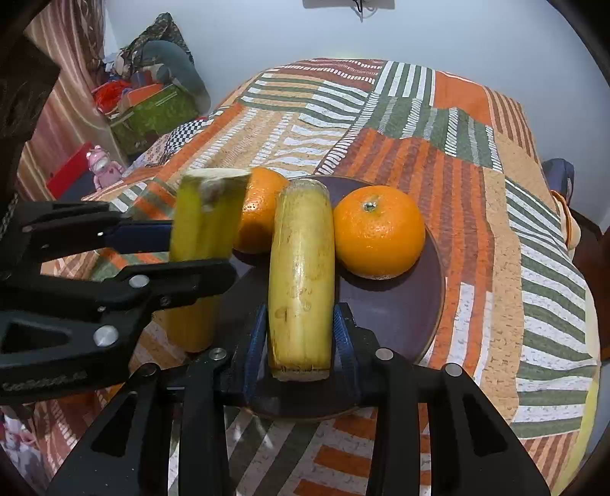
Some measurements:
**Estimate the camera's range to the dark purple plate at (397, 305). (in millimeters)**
137 millimeters

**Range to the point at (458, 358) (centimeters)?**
11.1 centimeters

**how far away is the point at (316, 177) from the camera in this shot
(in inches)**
8.2 inches

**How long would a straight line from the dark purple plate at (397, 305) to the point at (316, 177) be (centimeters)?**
13.2 centimeters

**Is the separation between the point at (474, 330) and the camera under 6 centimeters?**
no

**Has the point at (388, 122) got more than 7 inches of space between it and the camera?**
yes

